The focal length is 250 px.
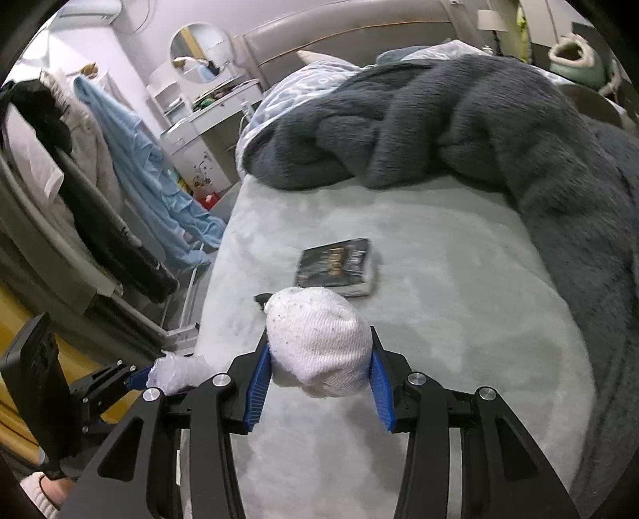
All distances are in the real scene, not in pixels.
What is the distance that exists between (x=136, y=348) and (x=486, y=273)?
1103mm

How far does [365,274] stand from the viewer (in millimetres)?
209

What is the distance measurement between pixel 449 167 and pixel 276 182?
276 mm

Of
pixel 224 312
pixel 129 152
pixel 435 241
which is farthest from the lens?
pixel 129 152

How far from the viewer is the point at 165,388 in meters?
0.135

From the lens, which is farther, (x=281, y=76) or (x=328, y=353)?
(x=281, y=76)

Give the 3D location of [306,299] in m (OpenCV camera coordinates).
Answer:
(-0.005, 0.013, 0.104)

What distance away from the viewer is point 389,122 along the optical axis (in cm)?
25.6

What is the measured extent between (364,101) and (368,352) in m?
0.350

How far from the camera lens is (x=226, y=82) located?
1229 mm

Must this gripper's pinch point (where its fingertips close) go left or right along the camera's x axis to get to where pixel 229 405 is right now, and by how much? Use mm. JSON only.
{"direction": "left", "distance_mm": 30}

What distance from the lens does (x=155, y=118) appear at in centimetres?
124.9

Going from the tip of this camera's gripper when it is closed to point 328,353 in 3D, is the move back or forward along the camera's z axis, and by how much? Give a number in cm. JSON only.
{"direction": "back", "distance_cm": 4.1}

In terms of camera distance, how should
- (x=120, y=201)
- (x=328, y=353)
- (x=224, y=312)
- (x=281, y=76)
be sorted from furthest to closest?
(x=281, y=76) > (x=120, y=201) > (x=224, y=312) > (x=328, y=353)

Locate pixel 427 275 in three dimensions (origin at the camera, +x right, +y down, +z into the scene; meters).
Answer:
(0.097, 0.006, 0.204)

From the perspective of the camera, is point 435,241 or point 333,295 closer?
point 333,295

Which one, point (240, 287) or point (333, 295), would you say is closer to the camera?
point (333, 295)

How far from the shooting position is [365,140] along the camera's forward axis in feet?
0.970

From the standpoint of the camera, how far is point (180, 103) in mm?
1270

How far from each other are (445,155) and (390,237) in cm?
13.0

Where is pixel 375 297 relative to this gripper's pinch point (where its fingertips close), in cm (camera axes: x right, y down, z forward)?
(4.9, -1.1, 8.2)

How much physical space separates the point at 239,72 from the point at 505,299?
1.855 meters

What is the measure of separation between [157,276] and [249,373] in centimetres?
69.1

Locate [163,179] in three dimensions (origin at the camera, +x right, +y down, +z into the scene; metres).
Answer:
(-0.773, -0.443, 0.986)

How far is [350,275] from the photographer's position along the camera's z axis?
0.213 metres

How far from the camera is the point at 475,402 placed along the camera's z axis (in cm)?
6.0

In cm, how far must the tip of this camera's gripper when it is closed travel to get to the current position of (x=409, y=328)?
8.8
